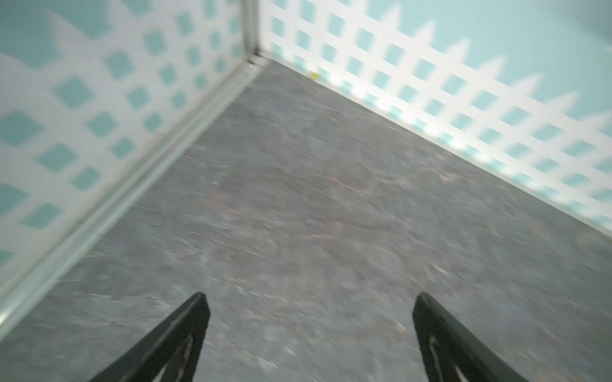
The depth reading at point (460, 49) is 35.1cm.
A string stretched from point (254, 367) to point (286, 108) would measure 37.0cm.
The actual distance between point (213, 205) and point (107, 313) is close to 15.1cm.
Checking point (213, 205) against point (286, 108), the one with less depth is point (213, 205).
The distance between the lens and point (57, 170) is 26.4cm.
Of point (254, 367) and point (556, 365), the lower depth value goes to point (254, 367).
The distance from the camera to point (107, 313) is 23.2cm.
